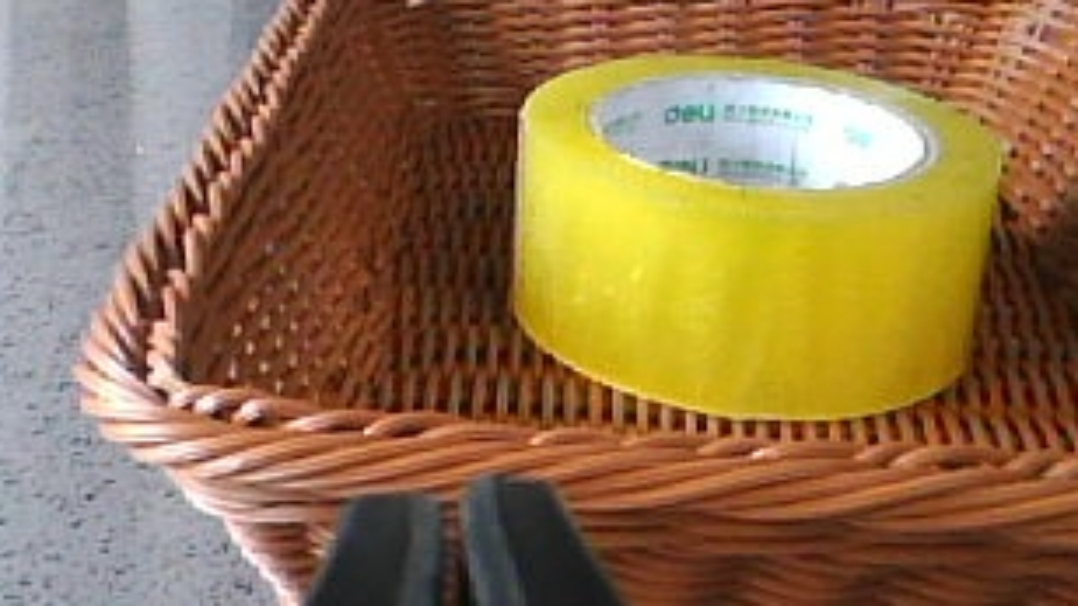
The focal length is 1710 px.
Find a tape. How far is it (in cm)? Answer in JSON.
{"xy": [754, 236], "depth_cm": 35.9}
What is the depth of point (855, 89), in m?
0.433
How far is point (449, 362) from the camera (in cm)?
40.0
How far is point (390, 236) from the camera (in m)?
0.456
